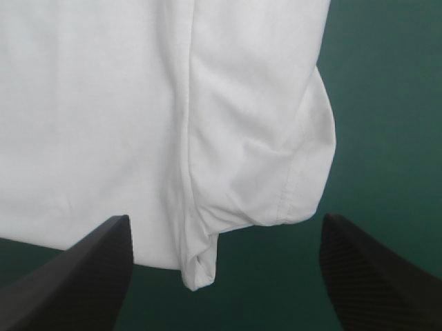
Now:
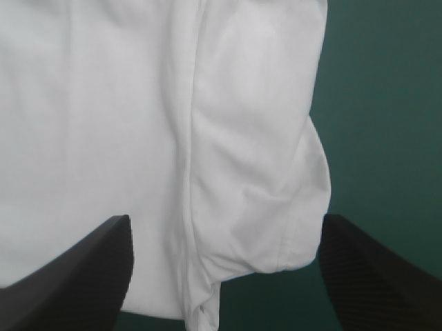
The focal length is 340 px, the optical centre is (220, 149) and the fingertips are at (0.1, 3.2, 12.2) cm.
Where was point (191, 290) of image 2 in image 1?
[188, 241]
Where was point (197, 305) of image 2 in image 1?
[194, 256]
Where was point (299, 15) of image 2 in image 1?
out of view
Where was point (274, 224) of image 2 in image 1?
[275, 178]
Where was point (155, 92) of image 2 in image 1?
[151, 37]
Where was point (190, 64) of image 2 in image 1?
[189, 5]
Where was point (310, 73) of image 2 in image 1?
[319, 17]
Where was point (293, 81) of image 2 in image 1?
[301, 26]
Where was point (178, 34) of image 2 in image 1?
out of view
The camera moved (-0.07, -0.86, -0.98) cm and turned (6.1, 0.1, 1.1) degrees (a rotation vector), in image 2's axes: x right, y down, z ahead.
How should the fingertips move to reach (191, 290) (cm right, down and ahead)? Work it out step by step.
In image 1: (188, 241)
Lens distortion: small
Without the rotation = (188, 241) rotated by (-6.1, -0.1, -1.1) degrees = (188, 282)
Shift in y = 282 - 290 = -8 px, too small to triangulate
Depth: about 22.4 cm
Right of the camera = (x - centre x) * depth / focal length = (191 - 220) * 22.4 / 340 = -1.9 cm
Down from the camera = (y - centre y) * depth / focal length = (290 - 149) * 22.4 / 340 = 9.3 cm
Offset = (right, down, depth) - fingertips = (-1.9, 9.3, 22.4) - (0.1, 3.2, 12.2) = (-2.0, 6.1, 10.2) cm
Between the fingers? no
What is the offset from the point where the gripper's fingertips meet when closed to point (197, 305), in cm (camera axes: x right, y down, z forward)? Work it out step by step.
In image 1: (194, 256)
Lens distortion: small
Without the rotation = (194, 256) rotated by (-6.1, -0.1, -1.1) degrees = (195, 298)
Shift in y = 298 - 305 = -7 px, too small to triangulate
Depth: about 22.5 cm
Right of the camera = (x - centre x) * depth / focal length = (197 - 220) * 22.5 / 340 = -1.5 cm
Down from the camera = (y - centre y) * depth / focal length = (305 - 149) * 22.5 / 340 = 10.3 cm
Offset = (right, down, depth) - fingertips = (-1.5, 10.3, 22.5) - (0.1, 3.2, 12.2) = (-1.6, 7.1, 10.3) cm
Between the fingers? no
